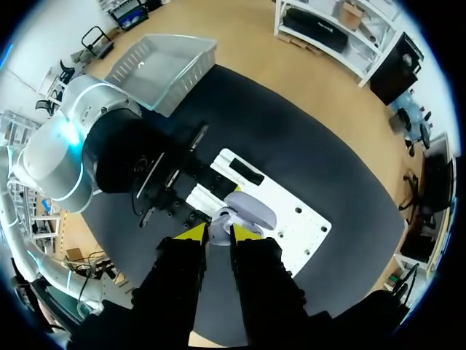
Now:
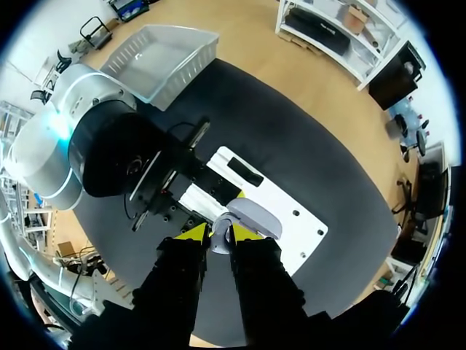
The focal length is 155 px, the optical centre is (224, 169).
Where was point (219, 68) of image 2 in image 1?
[219, 74]
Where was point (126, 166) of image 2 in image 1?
[133, 165]
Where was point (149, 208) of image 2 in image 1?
[155, 204]
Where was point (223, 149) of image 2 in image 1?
[226, 151]
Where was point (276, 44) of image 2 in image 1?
[275, 47]
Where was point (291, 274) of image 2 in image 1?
[295, 272]
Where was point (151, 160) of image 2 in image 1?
[156, 160]
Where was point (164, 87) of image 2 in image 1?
[167, 94]
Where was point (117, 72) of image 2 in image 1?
[121, 81]
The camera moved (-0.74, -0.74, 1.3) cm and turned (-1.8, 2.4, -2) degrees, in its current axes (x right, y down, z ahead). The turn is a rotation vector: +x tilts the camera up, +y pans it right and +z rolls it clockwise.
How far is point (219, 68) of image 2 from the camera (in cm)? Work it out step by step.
Match in image 1: (219, 74)
Lens distortion: too large to triangulate
Depth by eye: about 33.7 cm
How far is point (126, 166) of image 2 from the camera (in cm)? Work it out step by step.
Match in image 1: (133, 165)
Lens distortion: too large to triangulate
Depth by eye: about 9.4 cm
